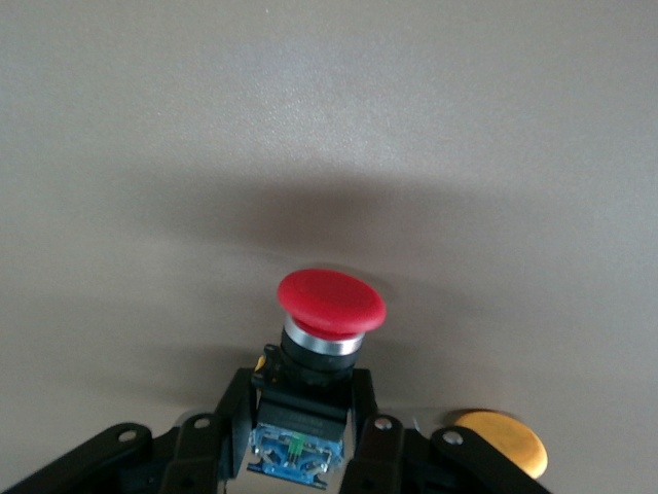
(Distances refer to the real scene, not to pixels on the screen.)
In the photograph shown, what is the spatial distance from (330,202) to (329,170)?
0.045 feet

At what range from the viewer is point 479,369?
0.615 ft

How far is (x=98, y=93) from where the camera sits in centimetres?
16.6

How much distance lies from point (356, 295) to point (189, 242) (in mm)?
81

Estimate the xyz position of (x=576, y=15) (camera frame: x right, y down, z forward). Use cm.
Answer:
(9.7, -9.3, 15.7)

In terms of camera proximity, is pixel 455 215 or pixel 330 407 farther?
pixel 455 215

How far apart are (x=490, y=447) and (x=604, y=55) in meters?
0.157

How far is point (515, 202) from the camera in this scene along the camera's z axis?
0.564ft

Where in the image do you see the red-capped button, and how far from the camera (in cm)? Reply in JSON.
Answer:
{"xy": [331, 301], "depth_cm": 14.2}

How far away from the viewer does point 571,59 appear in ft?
0.525

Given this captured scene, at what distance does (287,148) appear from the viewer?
169 mm

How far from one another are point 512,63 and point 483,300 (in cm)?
10.1

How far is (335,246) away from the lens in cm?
17.7

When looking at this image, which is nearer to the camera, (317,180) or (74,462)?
(74,462)

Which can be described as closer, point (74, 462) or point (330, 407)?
point (74, 462)

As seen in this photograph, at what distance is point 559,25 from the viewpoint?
15.8 cm

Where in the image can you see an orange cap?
(501, 439)

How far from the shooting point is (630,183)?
169mm

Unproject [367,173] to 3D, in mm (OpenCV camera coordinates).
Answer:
(15, -32, 170)
